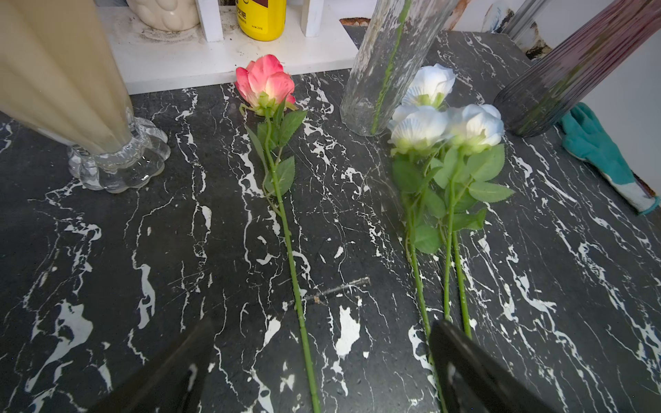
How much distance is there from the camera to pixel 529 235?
1.080 feet

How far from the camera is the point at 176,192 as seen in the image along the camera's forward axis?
0.828 ft

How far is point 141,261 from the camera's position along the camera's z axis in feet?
0.718

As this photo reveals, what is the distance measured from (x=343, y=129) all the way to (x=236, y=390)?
1.011 feet

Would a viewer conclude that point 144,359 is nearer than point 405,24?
Yes

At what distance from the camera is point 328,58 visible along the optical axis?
1.260ft

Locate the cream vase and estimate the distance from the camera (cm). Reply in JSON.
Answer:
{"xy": [61, 78], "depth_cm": 14.5}

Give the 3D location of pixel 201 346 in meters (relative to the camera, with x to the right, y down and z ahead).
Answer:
(-0.045, 0.050, 0.085)

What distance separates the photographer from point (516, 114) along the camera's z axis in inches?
16.06

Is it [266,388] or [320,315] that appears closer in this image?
[266,388]

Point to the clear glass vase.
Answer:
(386, 64)

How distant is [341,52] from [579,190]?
46.4 cm

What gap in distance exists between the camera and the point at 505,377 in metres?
0.067

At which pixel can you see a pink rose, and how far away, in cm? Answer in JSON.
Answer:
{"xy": [268, 81], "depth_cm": 28.1}

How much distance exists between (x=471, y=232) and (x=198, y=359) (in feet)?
1.101

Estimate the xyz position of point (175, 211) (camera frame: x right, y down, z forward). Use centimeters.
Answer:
(-15.6, 0.9, 24.4)

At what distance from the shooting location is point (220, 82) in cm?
33.0

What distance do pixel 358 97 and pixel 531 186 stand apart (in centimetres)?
31.7

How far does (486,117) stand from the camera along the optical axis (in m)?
0.304

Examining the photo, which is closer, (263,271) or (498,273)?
(263,271)
